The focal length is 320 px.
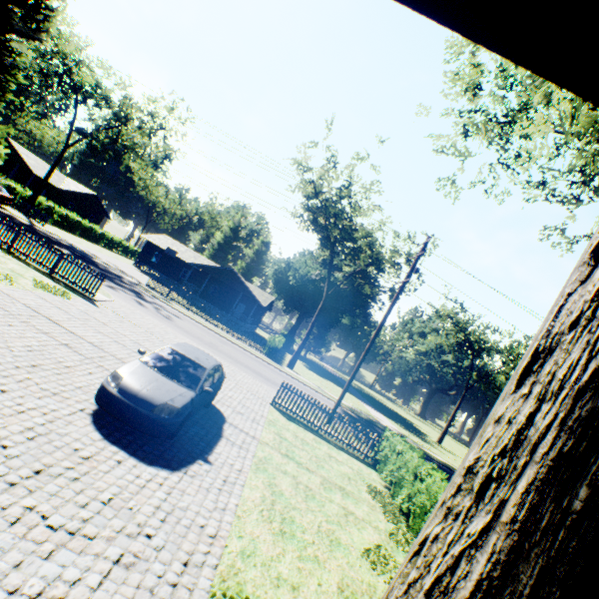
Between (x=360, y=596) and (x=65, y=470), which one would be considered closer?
(x=65, y=470)

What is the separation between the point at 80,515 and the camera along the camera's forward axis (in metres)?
4.21

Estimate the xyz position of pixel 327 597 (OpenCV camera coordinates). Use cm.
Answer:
(47, 503, 529)

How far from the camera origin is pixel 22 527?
12.0 ft

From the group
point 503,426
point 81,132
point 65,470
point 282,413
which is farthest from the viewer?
point 81,132

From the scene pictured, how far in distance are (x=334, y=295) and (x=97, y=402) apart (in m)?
48.9

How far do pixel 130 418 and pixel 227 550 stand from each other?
311 centimetres

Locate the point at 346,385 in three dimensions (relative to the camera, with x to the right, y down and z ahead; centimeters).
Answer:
(257, 476, 1742)

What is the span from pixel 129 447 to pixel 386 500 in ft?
30.5

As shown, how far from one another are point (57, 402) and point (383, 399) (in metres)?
76.4

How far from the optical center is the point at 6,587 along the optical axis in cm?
304

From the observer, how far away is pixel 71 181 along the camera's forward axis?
5001cm

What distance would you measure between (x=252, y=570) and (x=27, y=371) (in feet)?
19.8

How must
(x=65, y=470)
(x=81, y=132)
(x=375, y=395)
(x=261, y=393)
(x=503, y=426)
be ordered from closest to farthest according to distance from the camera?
(x=503, y=426) → (x=65, y=470) → (x=261, y=393) → (x=81, y=132) → (x=375, y=395)

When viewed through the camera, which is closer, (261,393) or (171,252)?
(261,393)

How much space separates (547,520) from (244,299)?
4742cm

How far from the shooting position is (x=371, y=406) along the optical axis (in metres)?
42.0

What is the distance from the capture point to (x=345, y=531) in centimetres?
768

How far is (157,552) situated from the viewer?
14.2 ft

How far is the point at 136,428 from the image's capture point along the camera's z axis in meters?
6.42

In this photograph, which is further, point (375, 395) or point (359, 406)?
point (375, 395)

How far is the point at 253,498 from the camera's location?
6839mm

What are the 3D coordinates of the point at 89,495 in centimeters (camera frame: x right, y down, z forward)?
(-310, 290, 459)
